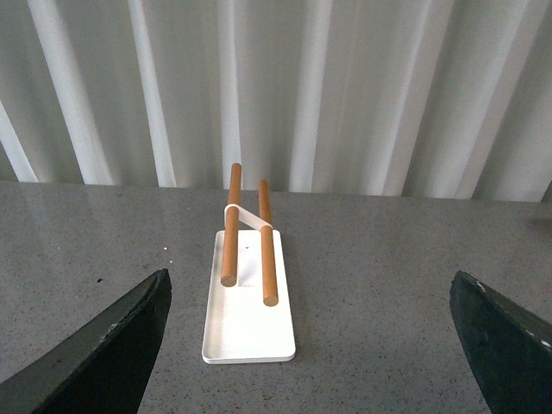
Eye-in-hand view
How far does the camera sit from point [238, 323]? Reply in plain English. 16.8 inches.
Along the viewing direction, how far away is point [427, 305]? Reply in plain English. Estimated at 18.7 inches.
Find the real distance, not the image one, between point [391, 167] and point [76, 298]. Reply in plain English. It comes to 23.6 inches.
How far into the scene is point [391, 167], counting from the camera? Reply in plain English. Around 27.8 inches.
